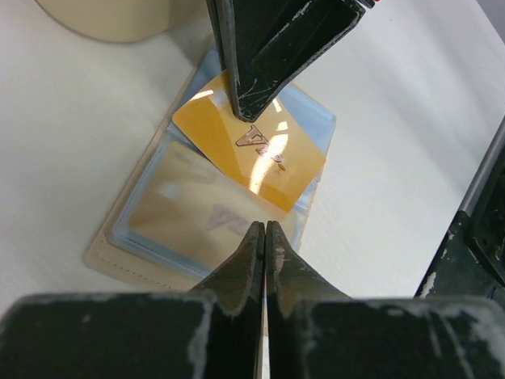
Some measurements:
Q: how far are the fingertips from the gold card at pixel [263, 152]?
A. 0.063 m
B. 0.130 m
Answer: A
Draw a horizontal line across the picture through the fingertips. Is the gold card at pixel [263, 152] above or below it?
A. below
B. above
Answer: B
